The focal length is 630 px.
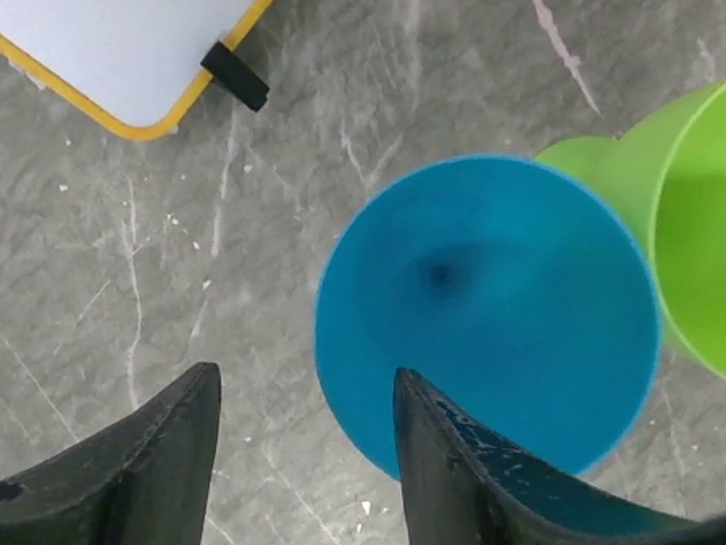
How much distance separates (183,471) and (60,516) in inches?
1.88

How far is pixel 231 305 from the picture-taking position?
1.044 ft

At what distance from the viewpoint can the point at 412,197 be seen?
170mm

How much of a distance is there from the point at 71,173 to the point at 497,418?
24.2 centimetres

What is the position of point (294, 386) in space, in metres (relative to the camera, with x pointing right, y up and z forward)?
(-0.036, -0.059, 0.322)

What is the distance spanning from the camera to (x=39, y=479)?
0.251ft

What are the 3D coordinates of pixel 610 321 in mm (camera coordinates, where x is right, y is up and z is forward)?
(64, -13, 170)

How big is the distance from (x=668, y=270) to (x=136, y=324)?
24.4cm

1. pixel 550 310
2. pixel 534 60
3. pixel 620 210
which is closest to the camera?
pixel 620 210

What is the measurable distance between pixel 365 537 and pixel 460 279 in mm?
161

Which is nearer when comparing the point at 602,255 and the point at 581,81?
the point at 602,255

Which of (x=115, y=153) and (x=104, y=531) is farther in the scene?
(x=115, y=153)

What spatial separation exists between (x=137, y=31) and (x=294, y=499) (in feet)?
0.78

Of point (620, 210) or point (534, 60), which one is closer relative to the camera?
point (620, 210)

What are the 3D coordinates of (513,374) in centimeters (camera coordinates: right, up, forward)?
(4.8, -3.3, 20.4)

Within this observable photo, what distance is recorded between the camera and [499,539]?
2.61 inches

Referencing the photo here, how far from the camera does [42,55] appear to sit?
246 millimetres

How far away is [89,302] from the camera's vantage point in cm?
31.8

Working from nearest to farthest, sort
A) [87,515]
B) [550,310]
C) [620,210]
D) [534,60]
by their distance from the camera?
[87,515], [620,210], [550,310], [534,60]

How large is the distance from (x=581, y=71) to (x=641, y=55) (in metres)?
0.03

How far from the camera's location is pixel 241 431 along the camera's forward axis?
325 mm

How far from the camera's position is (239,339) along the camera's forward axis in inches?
12.60

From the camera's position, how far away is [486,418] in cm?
19.2
